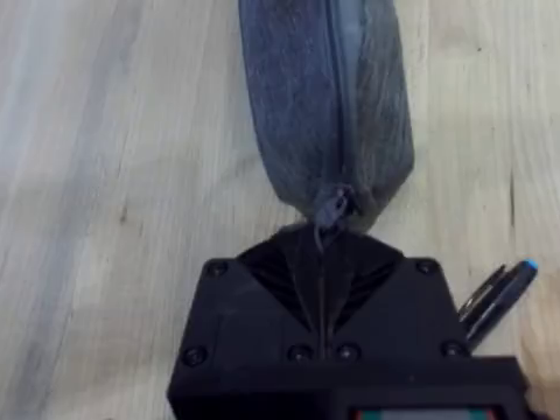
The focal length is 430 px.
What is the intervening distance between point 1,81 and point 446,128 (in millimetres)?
275

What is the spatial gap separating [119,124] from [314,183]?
0.429 ft

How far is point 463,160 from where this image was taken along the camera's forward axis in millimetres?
226

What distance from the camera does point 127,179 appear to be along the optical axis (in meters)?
0.253

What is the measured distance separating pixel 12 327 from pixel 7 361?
0.017m

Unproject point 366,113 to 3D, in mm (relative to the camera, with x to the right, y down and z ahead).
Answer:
(37, -41, 180)

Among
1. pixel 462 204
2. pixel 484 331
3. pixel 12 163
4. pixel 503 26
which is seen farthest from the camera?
pixel 12 163

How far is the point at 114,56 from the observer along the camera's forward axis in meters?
0.278

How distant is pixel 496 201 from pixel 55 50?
0.284m

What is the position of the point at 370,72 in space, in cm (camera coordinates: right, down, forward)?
(3.8, -5.8, 17.6)

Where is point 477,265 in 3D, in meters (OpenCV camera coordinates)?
(0.101, 0.028, 0.210)

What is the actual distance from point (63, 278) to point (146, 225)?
0.169 feet

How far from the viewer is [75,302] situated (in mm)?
238

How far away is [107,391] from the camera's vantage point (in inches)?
8.77

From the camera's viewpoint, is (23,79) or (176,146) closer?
(176,146)

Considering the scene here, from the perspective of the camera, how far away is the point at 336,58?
168 millimetres

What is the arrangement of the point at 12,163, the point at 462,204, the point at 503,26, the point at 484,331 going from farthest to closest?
the point at 12,163
the point at 503,26
the point at 462,204
the point at 484,331

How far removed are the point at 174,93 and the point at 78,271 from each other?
0.377 feet

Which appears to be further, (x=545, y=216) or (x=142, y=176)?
(x=142, y=176)

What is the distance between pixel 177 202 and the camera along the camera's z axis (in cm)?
24.5

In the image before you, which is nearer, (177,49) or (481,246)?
(481,246)

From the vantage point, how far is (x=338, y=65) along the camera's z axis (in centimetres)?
16.8

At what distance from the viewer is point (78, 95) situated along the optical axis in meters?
0.273
